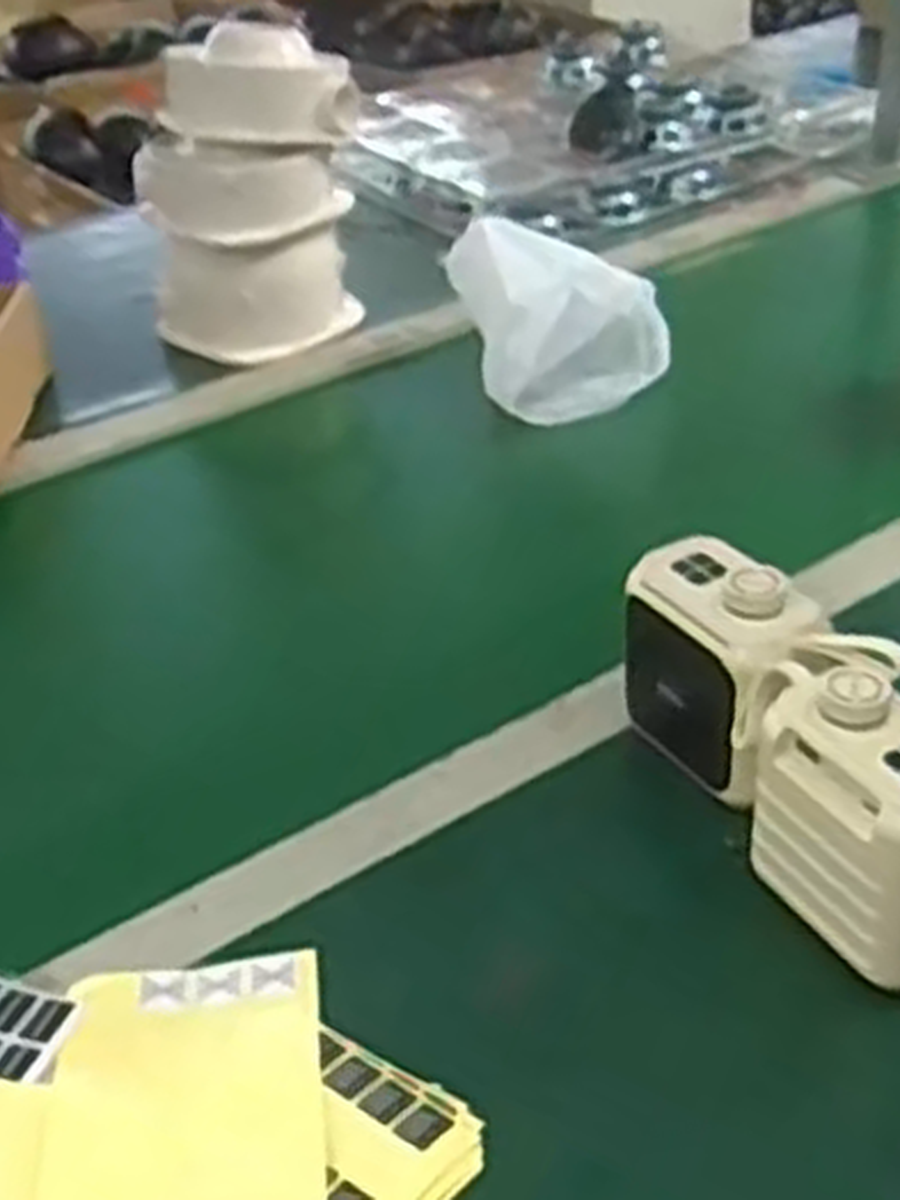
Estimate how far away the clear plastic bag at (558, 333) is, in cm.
98.3
